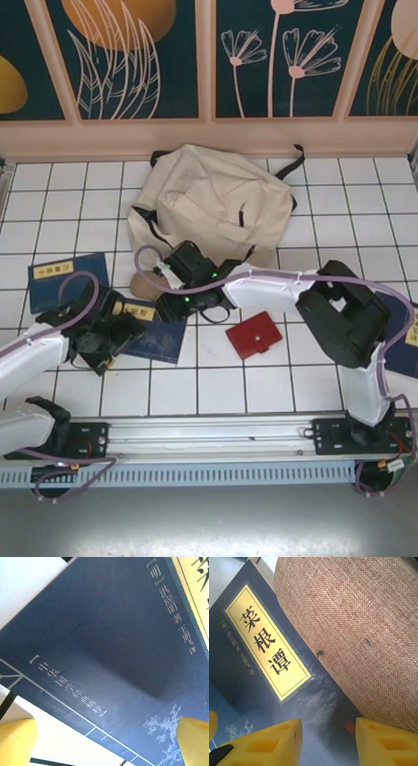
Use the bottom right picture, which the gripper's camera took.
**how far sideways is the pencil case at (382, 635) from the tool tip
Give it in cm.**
Maybe 2.3 centimetres right.

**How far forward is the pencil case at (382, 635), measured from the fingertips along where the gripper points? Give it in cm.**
0.7 centimetres or so.

